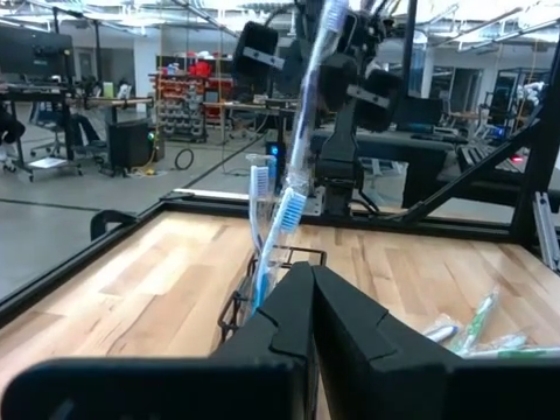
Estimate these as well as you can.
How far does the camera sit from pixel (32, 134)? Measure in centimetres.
383.6 cm

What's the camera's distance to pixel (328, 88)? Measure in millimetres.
392 mm

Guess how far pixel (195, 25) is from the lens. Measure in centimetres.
415.6 cm

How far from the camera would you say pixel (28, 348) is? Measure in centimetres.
37.4 cm

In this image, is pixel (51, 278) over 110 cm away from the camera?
no

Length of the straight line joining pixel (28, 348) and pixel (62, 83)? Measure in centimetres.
375.2 cm

